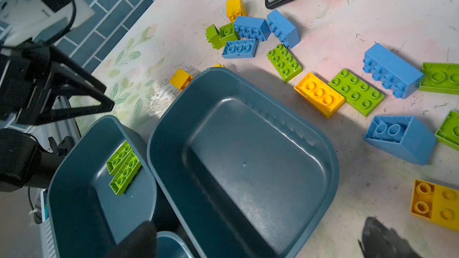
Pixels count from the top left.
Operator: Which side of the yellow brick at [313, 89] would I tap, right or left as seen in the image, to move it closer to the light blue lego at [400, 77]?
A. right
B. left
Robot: B
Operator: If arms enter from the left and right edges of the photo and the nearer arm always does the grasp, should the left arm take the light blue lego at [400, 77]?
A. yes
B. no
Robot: B
